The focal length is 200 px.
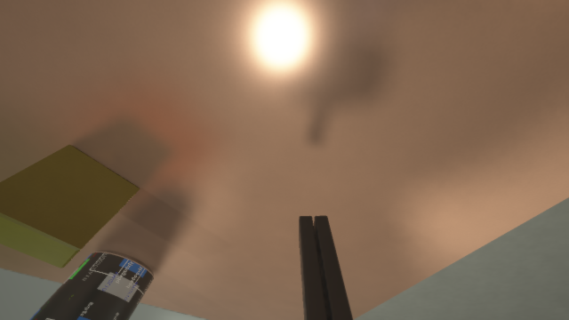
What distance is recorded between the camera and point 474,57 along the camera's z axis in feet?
0.234

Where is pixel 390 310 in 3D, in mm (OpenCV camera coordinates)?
(1166, 1654, 2194)

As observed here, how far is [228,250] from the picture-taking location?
0.183 meters

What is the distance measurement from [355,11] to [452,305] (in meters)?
2.833

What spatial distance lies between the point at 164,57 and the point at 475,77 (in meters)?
0.125

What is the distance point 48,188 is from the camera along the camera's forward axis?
110 mm

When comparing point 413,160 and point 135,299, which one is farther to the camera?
point 135,299

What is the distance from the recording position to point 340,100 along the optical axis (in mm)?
87

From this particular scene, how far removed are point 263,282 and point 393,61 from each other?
22.9 cm

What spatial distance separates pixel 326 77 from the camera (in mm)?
82

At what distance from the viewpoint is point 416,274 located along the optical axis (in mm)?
164

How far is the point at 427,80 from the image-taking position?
0.078 meters

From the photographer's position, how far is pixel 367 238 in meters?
0.144

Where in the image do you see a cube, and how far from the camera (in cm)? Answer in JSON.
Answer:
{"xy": [60, 204], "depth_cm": 11.0}

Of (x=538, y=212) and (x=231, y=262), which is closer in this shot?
(x=538, y=212)

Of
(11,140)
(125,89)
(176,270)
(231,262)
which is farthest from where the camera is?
(176,270)

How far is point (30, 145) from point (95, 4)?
0.122 m

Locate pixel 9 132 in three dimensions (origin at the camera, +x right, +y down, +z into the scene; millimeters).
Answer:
(-177, -18, 128)
